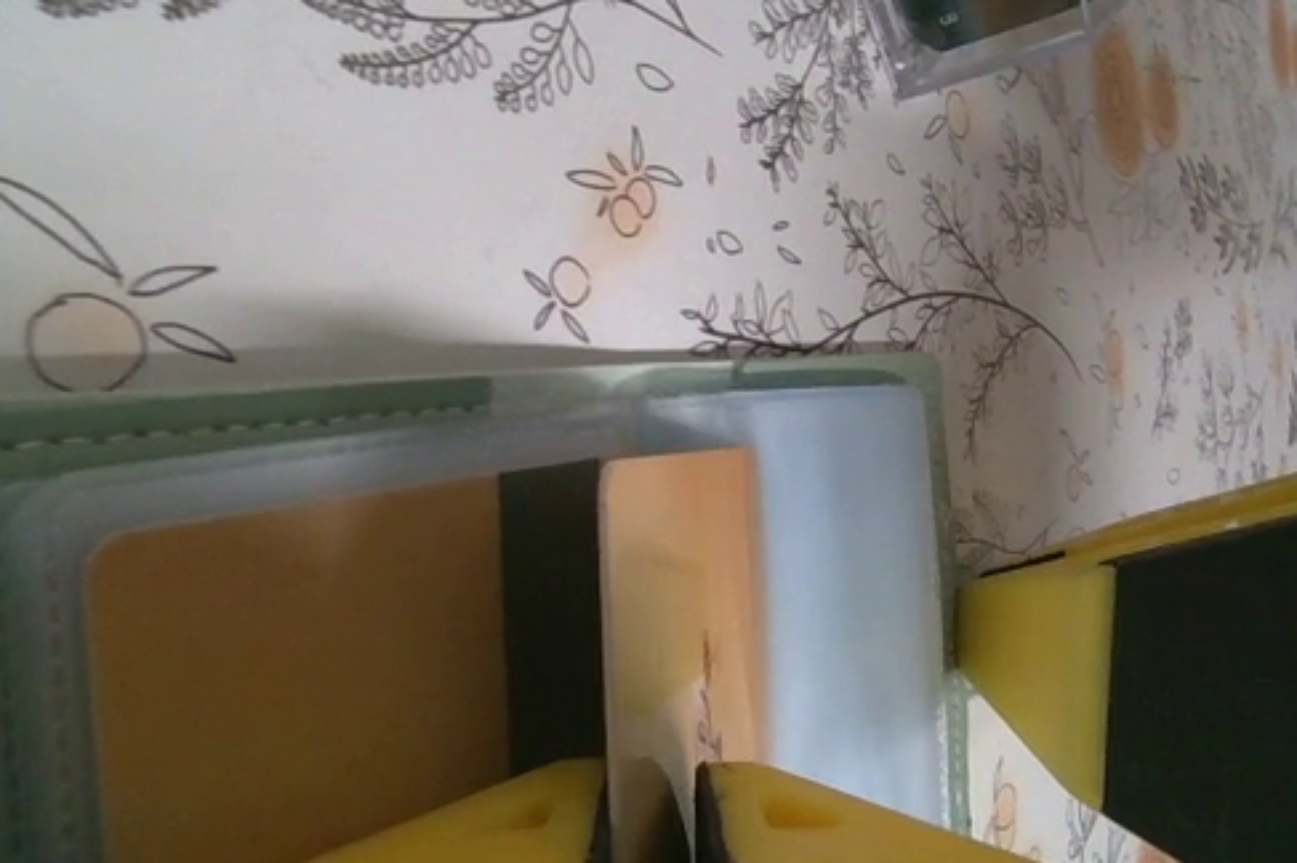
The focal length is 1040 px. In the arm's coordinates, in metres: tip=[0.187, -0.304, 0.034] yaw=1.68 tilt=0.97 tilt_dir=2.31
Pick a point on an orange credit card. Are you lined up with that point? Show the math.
Orange credit card: pixel (680, 587)
Where the gripper would land if lowered straight down: (660, 807)
Error right in the picture ≈ 0.004 m
Error up in the picture ≈ 0.020 m
Picture right, in the arm's axes = (cos(yaw), sin(yaw)) = (cos(1.68), sin(1.68)) = (-0.109, 0.994)
Picture up, in the arm's axes = (-sin(yaw), cos(yaw)) = (-0.994, -0.109)
Move = error right × picture right + error up × picture up = 0.004 × (-0.109, 0.994) + 0.020 × (-0.994, -0.109) = (-0.020, 0.002) m
Target = tip + move = (0.187, -0.304) + (-0.020, 0.002) = (0.167, -0.302) m
Length of the move = √((-0.020)² + 0.002²) = 0.02010 m
Lined up (within 0.02 m)? 0.02010 ≥ 0.02, so no
